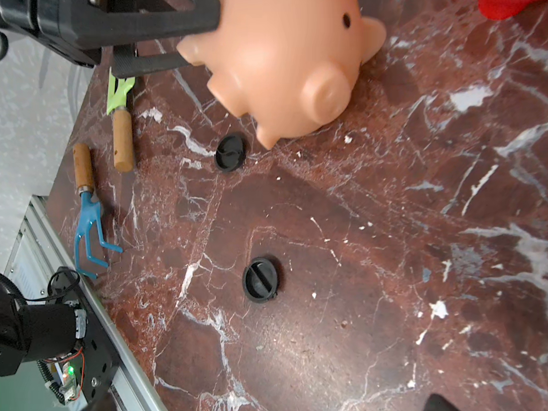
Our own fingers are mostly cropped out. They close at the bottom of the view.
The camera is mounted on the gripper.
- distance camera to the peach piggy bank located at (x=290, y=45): 7 in
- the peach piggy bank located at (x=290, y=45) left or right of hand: right
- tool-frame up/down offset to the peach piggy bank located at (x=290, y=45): 4 in up
